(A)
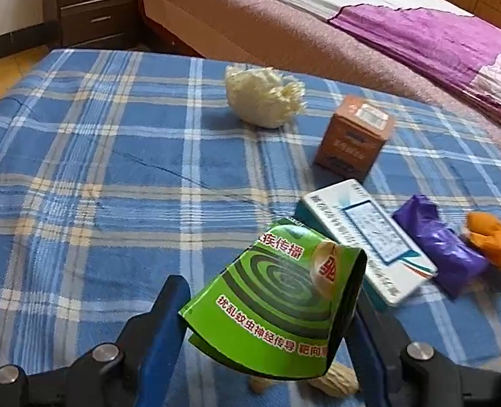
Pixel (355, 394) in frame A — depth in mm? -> 157 millimeters
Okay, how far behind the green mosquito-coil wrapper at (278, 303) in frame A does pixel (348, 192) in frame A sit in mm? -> 126 millimeters
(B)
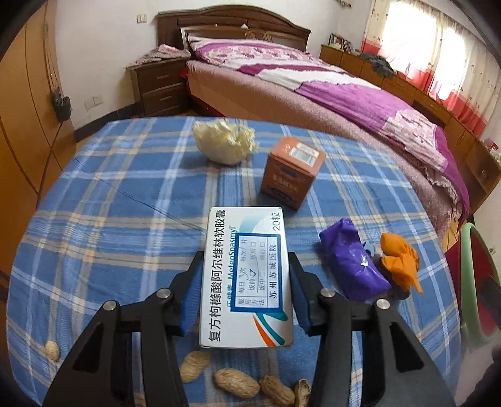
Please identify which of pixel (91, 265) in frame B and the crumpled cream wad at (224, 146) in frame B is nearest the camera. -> Pixel (91, 265) in frame B
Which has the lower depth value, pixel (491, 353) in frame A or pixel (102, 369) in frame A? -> Pixel (102, 369) in frame A
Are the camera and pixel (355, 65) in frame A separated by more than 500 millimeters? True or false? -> True
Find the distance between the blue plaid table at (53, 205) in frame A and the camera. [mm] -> 204 millimeters
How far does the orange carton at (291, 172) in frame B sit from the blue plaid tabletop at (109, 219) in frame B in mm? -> 177 millimeters
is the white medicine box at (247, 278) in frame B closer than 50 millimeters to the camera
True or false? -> False
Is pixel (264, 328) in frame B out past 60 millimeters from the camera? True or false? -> True
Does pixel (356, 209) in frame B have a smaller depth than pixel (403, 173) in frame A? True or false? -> True
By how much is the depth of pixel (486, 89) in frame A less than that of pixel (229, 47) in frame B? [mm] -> 533 millimeters
